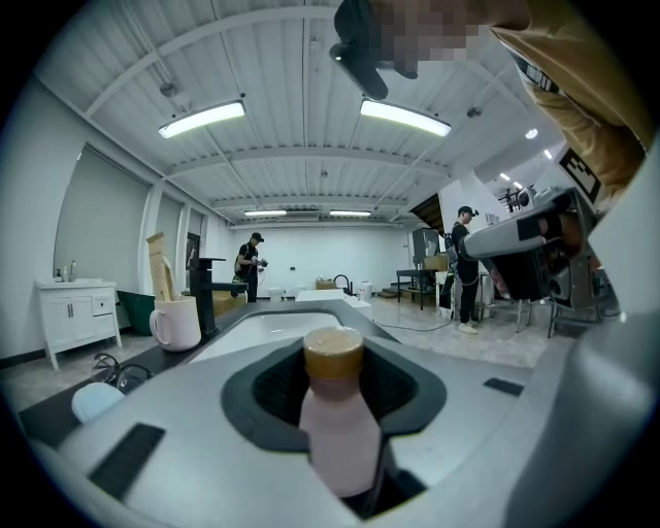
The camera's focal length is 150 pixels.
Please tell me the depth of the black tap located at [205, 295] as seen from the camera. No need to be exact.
About 30 centimeters from the camera.
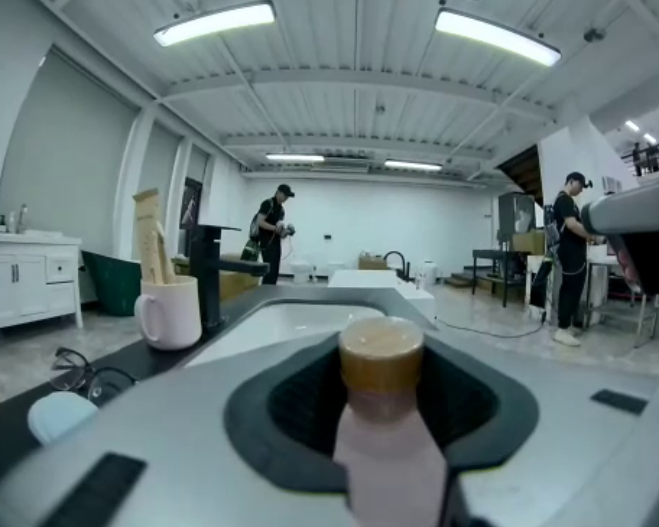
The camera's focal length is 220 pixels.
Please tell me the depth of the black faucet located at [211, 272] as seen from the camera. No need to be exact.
About 37 centimeters from the camera.
